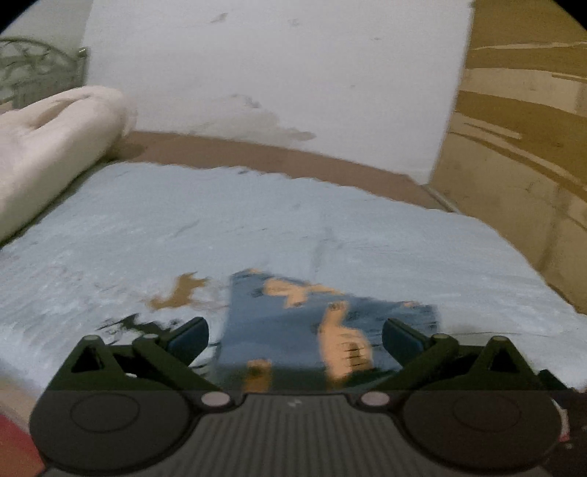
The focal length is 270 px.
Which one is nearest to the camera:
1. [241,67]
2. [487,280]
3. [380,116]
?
[487,280]

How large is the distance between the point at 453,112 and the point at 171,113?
5.322 ft

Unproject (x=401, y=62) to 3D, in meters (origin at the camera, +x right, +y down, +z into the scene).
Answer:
(0.569, -1.054, 1.130)

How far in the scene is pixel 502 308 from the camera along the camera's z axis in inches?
14.49

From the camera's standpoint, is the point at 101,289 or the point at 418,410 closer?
the point at 418,410

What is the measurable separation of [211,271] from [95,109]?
0.669m

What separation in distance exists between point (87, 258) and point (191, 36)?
1433 mm

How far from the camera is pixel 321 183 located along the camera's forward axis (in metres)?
0.684

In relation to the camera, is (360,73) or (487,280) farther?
(360,73)

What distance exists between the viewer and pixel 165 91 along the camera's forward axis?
1.195 m

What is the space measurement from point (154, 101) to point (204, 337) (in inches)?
63.79

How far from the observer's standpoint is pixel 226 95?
4.081ft

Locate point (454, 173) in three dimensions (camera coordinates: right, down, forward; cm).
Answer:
(84.4, -43.7, 123.4)

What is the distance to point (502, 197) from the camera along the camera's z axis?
87.4 cm

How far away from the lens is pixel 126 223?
380 mm

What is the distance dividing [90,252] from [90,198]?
21.6 centimetres

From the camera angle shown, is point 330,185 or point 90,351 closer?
point 90,351

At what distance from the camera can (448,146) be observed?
4.240ft

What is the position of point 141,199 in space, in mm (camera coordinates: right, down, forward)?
(-300, -108, 459)

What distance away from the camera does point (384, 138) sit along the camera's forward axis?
1.376 metres

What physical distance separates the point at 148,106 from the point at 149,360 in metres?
1.669

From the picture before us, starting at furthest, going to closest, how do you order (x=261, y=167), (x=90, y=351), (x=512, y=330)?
(x=261, y=167), (x=512, y=330), (x=90, y=351)

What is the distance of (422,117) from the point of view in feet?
4.239
